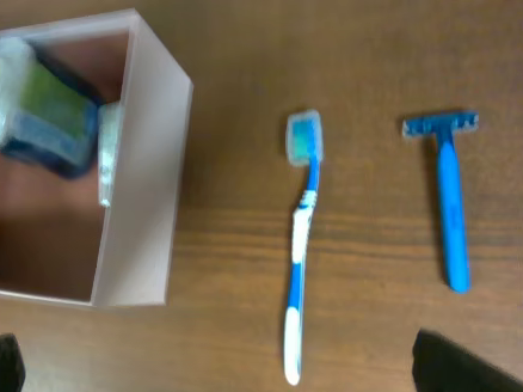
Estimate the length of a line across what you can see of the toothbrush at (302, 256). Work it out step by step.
Physical size ~ 18.7 cm
Opposite edges: (300, 377), (305, 113)
Size in the image = sqrt((305 - 300)**2 + (377 - 113)**2) = 264 px
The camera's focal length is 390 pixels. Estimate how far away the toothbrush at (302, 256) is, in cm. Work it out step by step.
Depth = focal length * physical size / size in the image = 390 * 18.7 / 264 = 27.6 cm
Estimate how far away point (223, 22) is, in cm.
33.6
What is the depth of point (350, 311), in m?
0.259
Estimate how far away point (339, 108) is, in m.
0.285
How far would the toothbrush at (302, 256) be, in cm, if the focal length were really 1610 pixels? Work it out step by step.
Depth = focal length * physical size / size in the image = 1610 * 18.7 / 264 = 114.0 cm
